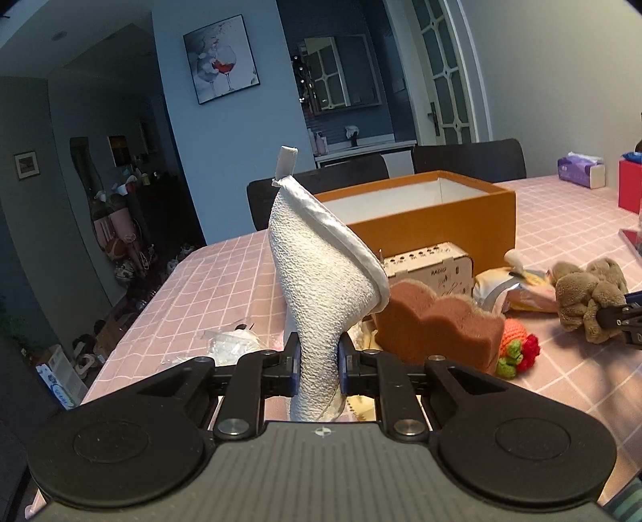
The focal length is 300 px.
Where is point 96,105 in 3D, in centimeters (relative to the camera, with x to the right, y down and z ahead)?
(-241.3, -173.7, 214.8)

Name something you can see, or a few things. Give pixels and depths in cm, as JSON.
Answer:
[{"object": "pink checked table", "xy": [193, 297], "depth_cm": 50.3}, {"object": "white textured cloth", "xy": [321, 273], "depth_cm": 14.4}]

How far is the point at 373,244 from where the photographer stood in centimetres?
30.5

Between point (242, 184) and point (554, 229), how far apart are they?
6.150 feet

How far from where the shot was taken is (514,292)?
0.259 m

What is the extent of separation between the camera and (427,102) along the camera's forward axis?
180.4 centimetres

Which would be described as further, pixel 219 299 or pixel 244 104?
pixel 244 104

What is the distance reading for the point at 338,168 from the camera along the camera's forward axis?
0.838 meters

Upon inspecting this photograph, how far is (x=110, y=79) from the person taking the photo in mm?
2169

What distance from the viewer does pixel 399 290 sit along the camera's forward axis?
0.246 metres

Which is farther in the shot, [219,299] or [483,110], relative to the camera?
[483,110]

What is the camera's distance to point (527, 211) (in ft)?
1.766

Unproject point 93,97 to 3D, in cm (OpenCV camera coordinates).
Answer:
(-243.1, -181.0, 208.0)

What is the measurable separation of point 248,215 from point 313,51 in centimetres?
156.6

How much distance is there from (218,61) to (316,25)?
3.405 ft

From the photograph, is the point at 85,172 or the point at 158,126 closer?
the point at 85,172

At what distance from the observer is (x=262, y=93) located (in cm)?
171.5

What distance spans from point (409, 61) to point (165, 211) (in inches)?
111.71
